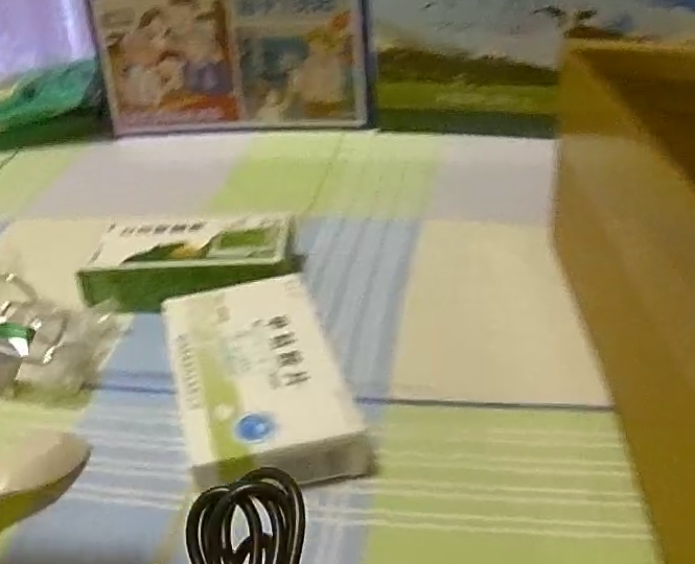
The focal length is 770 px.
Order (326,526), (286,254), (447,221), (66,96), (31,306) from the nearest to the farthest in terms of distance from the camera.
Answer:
(326,526) → (31,306) → (286,254) → (447,221) → (66,96)

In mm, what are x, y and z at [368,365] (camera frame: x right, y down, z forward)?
(10, 40, 381)

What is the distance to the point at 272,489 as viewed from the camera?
0.491 ft

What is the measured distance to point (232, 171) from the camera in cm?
57.7

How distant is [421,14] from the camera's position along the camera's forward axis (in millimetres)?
574

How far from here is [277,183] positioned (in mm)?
559

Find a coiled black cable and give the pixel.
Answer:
(246, 559)

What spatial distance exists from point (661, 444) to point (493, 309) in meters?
0.152

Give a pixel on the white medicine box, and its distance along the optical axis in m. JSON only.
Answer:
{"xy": [269, 385], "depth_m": 0.332}

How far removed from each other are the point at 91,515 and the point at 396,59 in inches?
16.66

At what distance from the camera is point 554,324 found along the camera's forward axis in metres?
0.404

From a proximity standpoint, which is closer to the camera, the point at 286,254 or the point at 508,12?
the point at 286,254

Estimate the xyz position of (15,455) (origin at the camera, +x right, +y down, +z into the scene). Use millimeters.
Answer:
(-149, 75, 323)

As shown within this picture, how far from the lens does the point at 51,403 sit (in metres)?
0.369

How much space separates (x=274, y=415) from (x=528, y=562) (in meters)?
0.118

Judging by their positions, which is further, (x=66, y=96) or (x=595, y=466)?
(x=66, y=96)

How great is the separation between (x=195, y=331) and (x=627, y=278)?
198 mm

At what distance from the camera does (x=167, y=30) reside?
601 mm

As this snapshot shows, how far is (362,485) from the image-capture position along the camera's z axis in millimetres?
315
